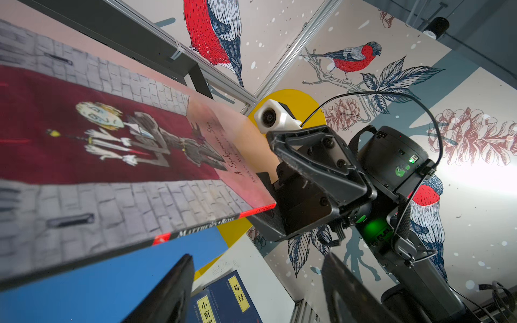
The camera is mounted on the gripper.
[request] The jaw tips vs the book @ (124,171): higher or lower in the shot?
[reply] lower
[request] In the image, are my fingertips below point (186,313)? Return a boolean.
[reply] false
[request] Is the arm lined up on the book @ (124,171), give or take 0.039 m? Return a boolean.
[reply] false
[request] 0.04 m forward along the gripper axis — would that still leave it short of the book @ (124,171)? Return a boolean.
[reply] false
